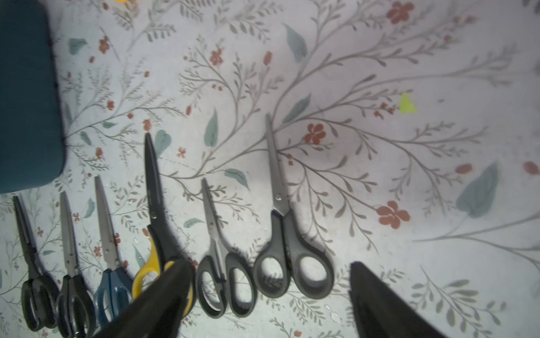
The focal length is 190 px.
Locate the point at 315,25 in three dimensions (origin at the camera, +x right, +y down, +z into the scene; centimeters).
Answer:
(3.4, -10.0, 14.1)

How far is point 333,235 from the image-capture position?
149 millimetres

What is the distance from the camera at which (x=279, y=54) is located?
15.0 centimetres

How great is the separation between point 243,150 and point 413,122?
0.127m

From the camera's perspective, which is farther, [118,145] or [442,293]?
[118,145]

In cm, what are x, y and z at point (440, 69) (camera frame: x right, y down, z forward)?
(10.9, -6.0, 12.2)

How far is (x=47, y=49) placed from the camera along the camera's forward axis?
224 mm

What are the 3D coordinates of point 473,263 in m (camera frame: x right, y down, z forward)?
(0.132, 0.057, 0.125)

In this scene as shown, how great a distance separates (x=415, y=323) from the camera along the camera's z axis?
0.062 metres

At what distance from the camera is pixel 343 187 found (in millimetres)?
144

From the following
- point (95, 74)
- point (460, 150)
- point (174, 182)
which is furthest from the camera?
point (95, 74)

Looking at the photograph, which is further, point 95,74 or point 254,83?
point 95,74

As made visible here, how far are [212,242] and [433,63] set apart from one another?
0.212 metres

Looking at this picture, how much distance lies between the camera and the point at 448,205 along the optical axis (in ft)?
0.416

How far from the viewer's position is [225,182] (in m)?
0.172

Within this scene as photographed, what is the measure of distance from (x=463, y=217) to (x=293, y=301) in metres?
0.135

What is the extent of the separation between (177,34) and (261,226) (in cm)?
18.3

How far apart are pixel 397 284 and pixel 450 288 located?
31 millimetres

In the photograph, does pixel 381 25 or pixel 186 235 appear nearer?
pixel 381 25

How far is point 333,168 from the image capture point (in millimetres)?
145

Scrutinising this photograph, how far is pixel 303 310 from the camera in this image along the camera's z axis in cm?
16.1

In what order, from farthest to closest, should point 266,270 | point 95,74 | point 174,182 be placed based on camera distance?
1. point 95,74
2. point 174,182
3. point 266,270

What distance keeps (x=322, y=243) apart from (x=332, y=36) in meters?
0.146
